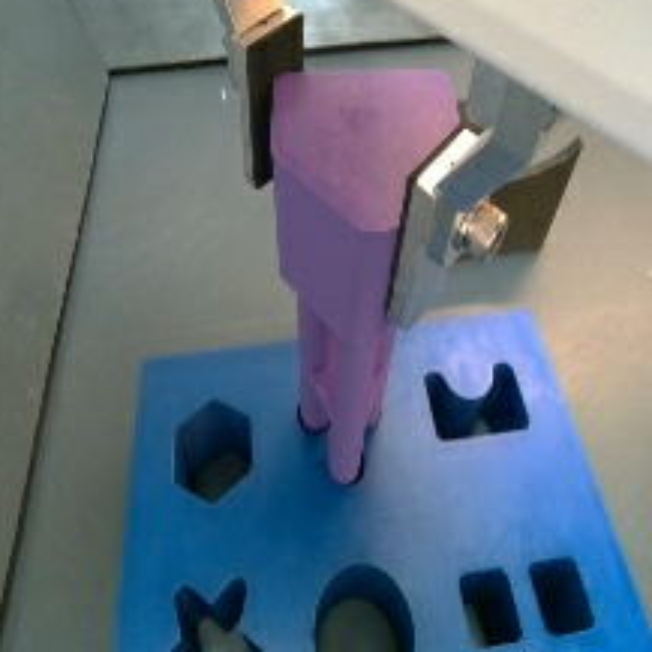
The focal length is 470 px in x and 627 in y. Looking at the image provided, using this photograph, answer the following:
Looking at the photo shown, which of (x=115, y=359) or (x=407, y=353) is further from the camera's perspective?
(x=115, y=359)

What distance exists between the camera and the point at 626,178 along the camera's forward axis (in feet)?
1.345

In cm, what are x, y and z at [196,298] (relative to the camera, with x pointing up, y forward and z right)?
(1.5, 34.3, -9.5)

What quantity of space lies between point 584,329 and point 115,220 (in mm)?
363

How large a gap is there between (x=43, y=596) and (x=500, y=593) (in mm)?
237

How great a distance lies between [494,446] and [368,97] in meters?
0.160

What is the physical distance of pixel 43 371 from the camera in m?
0.305

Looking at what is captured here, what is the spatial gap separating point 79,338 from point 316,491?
0.202 m

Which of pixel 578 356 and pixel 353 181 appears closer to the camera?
pixel 353 181

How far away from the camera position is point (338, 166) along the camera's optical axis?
13.0 cm

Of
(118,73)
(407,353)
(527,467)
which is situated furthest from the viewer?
(118,73)

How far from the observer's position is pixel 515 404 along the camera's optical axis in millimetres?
261

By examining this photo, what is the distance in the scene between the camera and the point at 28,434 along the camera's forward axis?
0.283 metres

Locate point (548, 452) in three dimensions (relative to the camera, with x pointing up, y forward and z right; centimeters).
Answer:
(-4.8, 24.1, 11.2)

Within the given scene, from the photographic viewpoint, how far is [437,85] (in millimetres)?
142

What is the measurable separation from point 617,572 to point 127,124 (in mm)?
449

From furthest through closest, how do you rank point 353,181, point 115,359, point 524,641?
point 115,359, point 524,641, point 353,181

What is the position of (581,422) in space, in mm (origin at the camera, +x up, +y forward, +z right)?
(-46, 304, 162)

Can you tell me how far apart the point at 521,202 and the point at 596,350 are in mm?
92

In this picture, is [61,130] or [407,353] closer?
[407,353]

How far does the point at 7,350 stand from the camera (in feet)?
0.901

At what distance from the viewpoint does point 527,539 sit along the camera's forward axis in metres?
0.222

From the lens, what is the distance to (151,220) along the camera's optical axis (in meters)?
0.379
